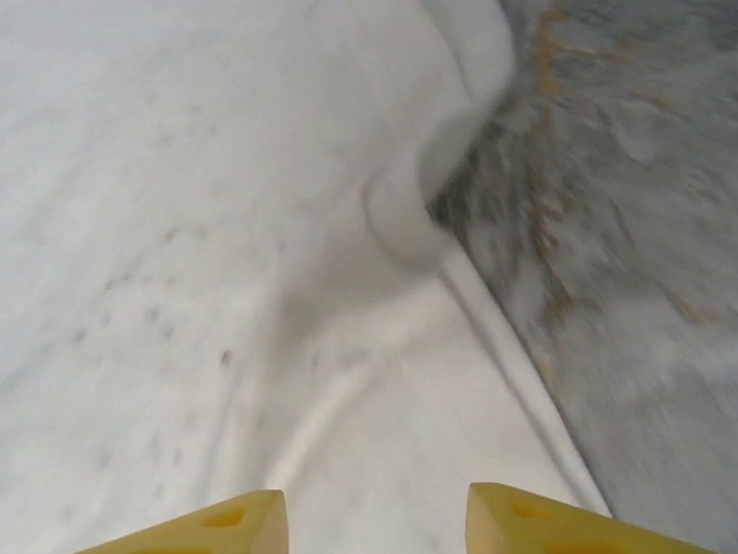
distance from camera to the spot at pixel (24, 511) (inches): 7.1
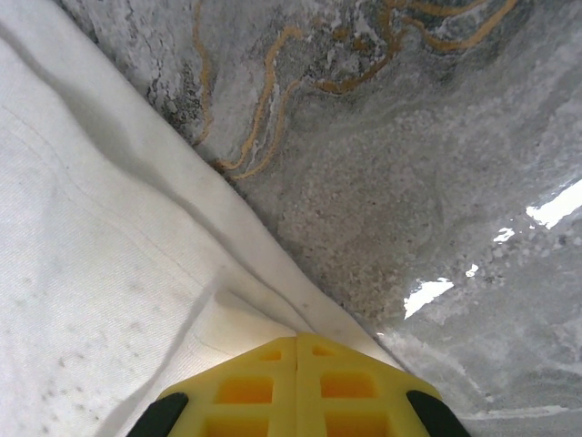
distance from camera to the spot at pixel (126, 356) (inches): 4.7
